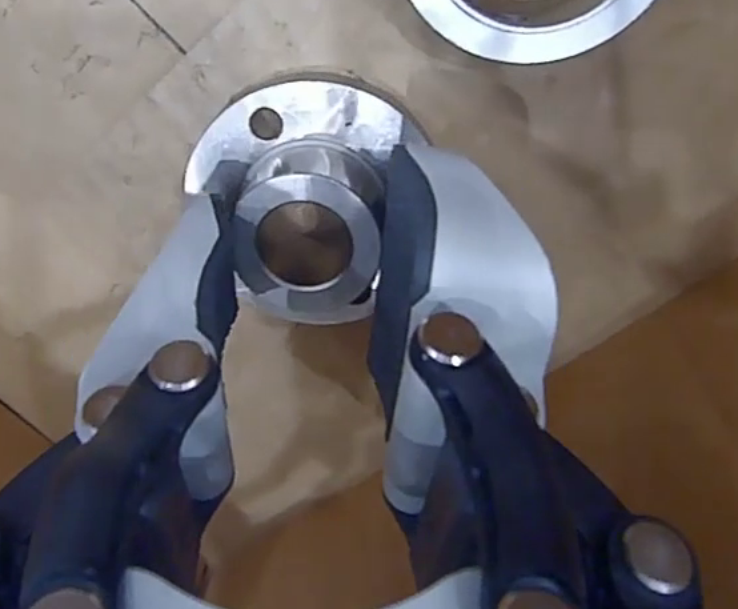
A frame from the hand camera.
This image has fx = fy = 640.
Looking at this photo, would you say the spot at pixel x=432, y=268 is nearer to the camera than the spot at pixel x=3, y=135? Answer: yes
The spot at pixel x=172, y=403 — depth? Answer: 8.0 centimeters
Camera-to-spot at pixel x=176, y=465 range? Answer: 8.0 centimeters
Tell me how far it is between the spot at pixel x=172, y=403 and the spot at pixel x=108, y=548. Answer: 1.7 centimeters
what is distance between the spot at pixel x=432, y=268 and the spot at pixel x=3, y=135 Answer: 11.6 centimeters
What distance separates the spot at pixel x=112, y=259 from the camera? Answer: 16.5 centimeters
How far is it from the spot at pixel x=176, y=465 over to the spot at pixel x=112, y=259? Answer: 10.0 centimeters
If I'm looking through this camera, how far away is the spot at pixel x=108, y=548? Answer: 6.8 centimeters
